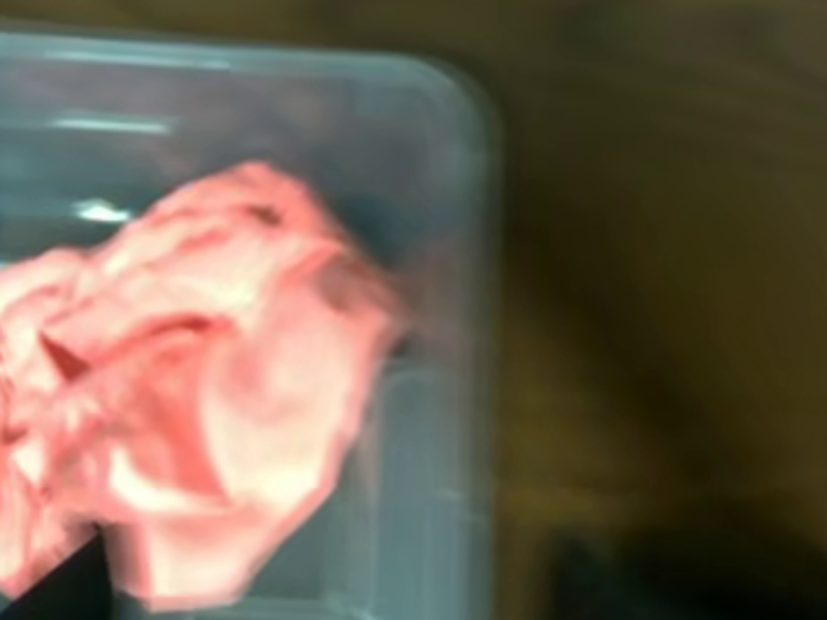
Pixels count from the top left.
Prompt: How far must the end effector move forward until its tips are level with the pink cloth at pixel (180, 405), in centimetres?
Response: ~14.8 cm

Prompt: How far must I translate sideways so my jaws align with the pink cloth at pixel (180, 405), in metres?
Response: left by 0.054 m

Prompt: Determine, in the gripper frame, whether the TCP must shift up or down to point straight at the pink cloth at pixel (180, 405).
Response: down

